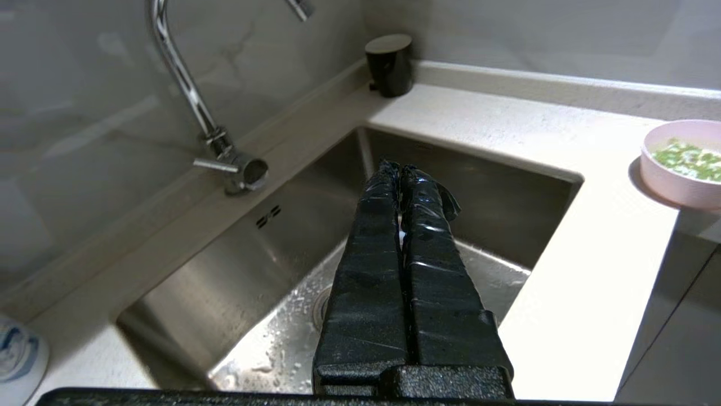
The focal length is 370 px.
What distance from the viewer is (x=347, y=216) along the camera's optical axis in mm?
751

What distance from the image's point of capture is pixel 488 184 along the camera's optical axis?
585mm

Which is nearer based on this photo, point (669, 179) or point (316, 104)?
point (669, 179)

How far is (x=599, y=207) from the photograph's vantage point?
1.408ft

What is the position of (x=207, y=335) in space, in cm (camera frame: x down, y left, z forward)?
(19.9, 24.1, 57.9)

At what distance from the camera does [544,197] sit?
53.0 centimetres

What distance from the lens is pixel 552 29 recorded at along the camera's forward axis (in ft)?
1.814

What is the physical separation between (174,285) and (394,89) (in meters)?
0.514

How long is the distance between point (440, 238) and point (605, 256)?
0.371 metres

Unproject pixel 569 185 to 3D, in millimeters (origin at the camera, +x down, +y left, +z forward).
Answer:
(-33, -284, 494)

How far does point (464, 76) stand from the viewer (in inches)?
26.67

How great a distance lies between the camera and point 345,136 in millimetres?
679

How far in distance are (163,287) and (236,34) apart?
39.7 cm

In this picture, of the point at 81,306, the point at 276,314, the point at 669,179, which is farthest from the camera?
the point at 276,314

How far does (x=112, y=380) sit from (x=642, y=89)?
0.771 metres

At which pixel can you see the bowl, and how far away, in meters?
(673, 186), 0.393 meters

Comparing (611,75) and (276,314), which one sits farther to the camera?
(276,314)

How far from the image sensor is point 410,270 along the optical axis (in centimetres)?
8.8
